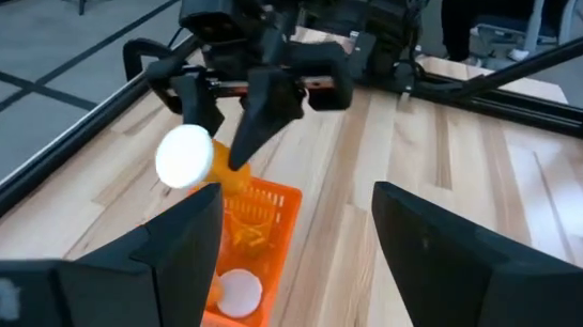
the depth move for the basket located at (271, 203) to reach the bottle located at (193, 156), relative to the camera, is closer
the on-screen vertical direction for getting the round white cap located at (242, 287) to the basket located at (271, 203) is up
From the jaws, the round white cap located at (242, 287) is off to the left as seen in the photo.
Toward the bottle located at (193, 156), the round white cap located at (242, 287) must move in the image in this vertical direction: up.
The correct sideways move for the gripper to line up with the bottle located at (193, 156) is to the left.
